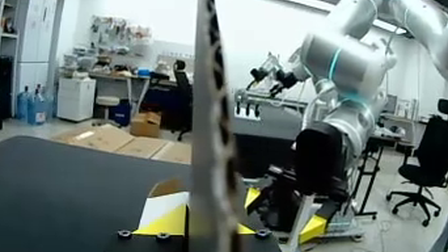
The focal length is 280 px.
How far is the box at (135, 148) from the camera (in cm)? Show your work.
True span ≈ 23.0 cm
Opposite edges: (119, 148), (160, 148)
Span in the image = 160 - 119 = 41 px
Depth = focal length * true span / span in the image = 280 * 23.0 / 41 = 157.1 cm
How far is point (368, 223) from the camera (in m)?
1.845
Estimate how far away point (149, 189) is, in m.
0.554
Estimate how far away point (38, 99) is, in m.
3.398
